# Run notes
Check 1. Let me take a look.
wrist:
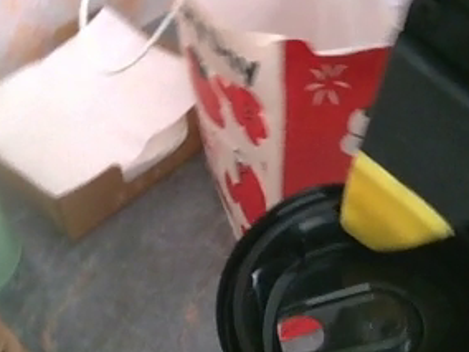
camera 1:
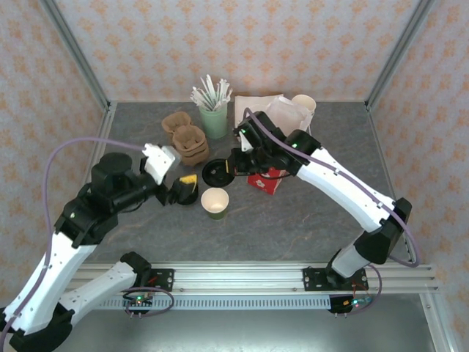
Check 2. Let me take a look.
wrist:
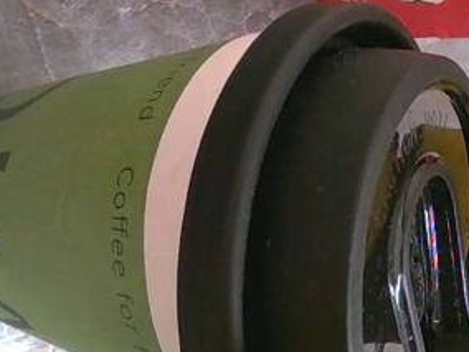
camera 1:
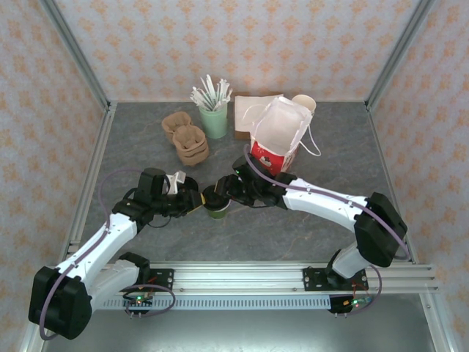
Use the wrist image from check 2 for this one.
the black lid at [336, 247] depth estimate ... 0.085 m
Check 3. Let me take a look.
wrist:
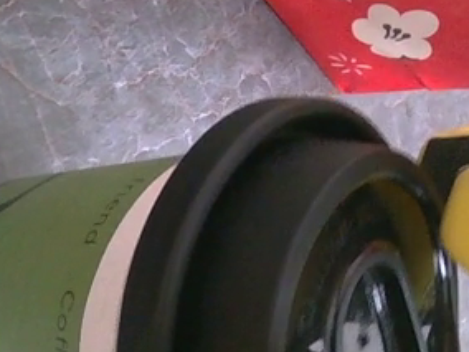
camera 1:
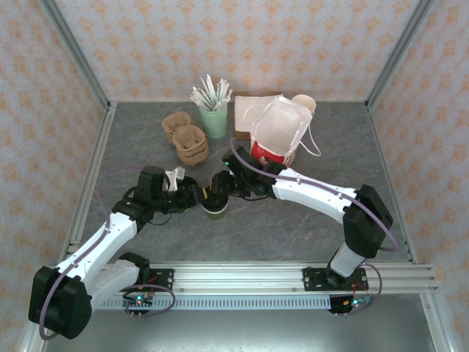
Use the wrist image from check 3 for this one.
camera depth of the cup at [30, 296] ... 0.123 m
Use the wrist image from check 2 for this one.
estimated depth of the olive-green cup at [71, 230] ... 0.109 m
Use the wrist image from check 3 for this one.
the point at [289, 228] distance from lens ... 0.088 m
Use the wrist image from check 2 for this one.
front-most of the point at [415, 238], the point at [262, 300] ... The point at [262, 300]
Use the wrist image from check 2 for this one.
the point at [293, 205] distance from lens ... 0.088 m
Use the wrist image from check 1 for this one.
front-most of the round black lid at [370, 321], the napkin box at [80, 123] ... The round black lid
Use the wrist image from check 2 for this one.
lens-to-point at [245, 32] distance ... 0.275 m
